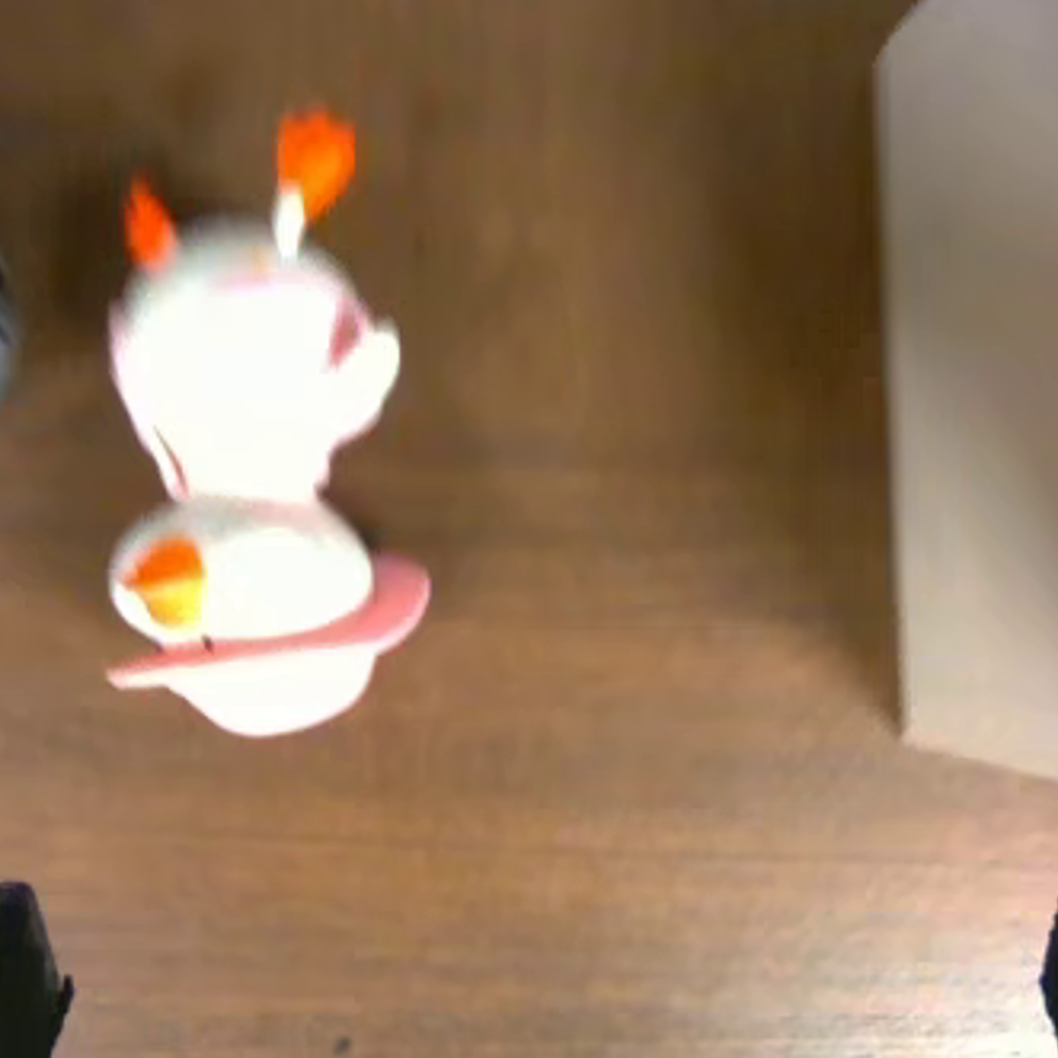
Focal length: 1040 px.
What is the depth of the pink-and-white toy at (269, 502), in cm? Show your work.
Actual span ≈ 10.9 cm
Edge pixels: (267, 733), (272, 219)
Apparent span = sqrt((272 - 267)^2 + (733 - 219)^2) = 514 px
Depth = focal length * actual span / apparent span = 1040 * 10.9 / 514 = 22.1 cm
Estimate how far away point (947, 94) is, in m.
0.247
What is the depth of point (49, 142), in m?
0.250
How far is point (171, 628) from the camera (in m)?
0.205
